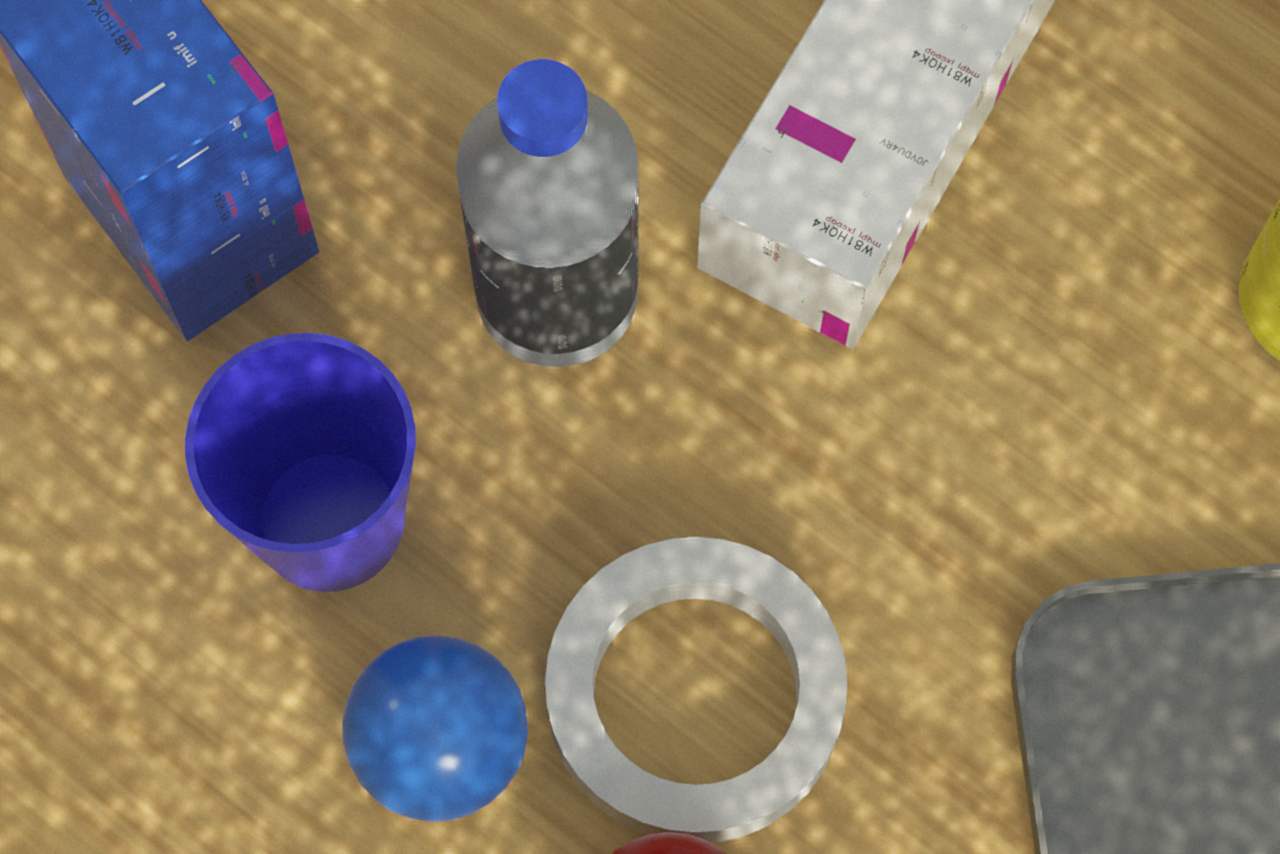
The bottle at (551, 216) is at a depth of 952 mm.
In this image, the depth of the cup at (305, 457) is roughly 1059 mm.
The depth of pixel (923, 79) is 1043 mm.
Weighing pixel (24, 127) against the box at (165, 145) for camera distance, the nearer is the box at (165, 145).
